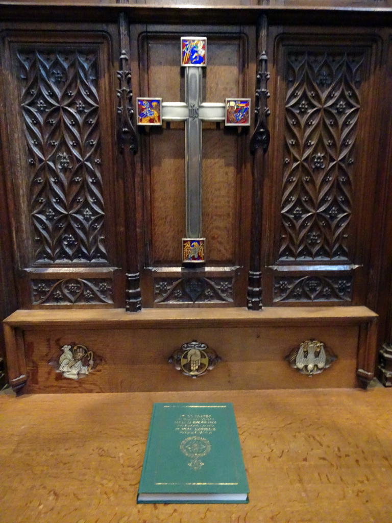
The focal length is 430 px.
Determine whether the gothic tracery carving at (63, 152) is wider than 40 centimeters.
no
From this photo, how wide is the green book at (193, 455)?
~19.8 centimeters
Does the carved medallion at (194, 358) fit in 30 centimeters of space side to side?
yes
